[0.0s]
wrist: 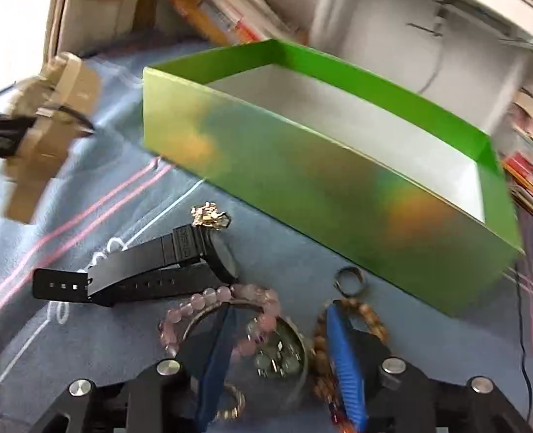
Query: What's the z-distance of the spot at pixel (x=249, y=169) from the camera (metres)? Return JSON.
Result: {"result_m": 0.194}
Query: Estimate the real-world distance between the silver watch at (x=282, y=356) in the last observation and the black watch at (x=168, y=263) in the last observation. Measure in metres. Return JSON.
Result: {"result_m": 0.069}
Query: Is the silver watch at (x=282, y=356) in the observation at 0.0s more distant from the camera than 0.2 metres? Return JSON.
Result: {"result": false}
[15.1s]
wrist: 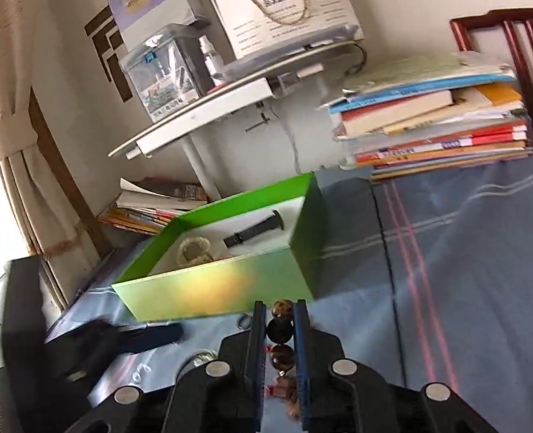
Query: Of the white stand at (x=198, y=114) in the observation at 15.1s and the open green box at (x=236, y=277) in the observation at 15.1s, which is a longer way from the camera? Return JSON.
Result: {"result": "white stand"}
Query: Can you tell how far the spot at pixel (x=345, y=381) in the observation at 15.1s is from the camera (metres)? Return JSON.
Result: {"result_m": 0.067}
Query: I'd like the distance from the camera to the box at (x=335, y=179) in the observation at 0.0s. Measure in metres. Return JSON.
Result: {"result_m": 0.164}
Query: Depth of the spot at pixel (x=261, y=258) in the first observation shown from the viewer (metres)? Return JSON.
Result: {"result_m": 0.184}
